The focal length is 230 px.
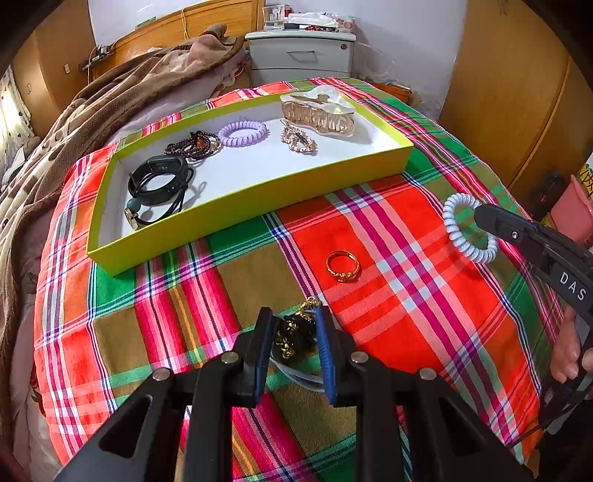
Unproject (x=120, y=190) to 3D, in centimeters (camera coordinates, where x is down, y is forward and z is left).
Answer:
(-6.8, 18.2, 18.2)

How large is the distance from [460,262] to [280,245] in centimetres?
14.0

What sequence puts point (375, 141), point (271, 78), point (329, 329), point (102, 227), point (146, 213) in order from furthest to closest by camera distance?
point (271, 78) > point (375, 141) > point (146, 213) > point (102, 227) > point (329, 329)

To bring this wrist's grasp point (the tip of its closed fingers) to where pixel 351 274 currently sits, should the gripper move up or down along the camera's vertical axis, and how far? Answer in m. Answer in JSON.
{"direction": "up", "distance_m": 0.023}

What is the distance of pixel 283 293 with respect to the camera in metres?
0.134

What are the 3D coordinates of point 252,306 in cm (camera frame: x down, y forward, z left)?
(3.0, 13.0, 2.4)

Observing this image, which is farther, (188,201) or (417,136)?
(417,136)

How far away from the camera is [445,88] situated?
812mm

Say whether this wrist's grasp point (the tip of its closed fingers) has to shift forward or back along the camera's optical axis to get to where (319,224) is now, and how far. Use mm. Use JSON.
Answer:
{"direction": "forward", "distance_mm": 27}

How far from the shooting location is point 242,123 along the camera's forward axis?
22.3cm

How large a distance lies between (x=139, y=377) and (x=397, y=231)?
20.5 centimetres

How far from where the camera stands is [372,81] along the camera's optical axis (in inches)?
31.98

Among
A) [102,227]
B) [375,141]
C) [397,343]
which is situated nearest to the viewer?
[397,343]

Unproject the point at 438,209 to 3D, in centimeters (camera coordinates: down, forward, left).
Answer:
(-4.0, 16.7, -12.7)

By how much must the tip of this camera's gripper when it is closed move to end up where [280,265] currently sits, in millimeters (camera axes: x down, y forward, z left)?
(-28, 11, 8)

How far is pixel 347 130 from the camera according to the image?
207 mm

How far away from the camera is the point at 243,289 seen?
0.441 feet

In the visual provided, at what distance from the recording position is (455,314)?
0.404 ft

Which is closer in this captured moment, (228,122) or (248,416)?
(248,416)

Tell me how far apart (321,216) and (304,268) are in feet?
0.145

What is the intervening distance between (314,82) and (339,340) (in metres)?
0.406

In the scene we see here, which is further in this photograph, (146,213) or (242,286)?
(146,213)

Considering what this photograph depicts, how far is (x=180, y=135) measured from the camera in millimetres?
207

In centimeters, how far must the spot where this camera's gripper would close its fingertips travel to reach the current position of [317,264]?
3.5

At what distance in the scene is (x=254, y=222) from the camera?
16.0cm

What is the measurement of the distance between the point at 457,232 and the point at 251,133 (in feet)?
0.713

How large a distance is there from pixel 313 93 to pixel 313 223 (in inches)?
6.60
